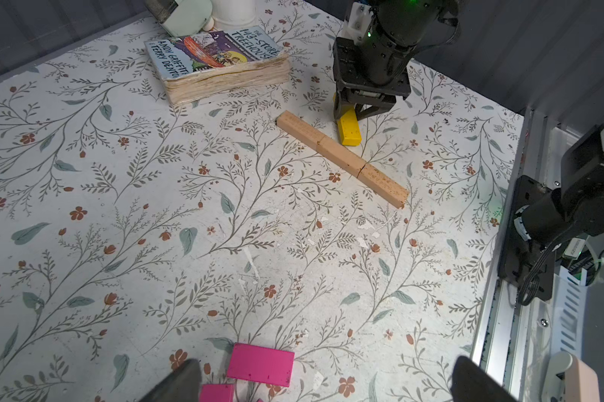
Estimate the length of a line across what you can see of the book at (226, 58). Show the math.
Physical size ≈ 19.4 cm
Edge pixels: (158, 74), (280, 47)
Size in pixels = √((280 − 158)² + (74 − 47)²) = 125 px
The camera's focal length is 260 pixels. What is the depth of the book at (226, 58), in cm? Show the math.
Depth = focal length × physical size / size in pixels = 260 × 19.4 / 125 = 40.4 cm
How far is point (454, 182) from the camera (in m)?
0.410
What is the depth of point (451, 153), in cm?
43.8
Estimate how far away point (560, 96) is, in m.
0.506
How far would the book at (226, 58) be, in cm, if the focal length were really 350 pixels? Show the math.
Depth = focal length × physical size / size in pixels = 350 × 19.4 / 125 = 54.3 cm
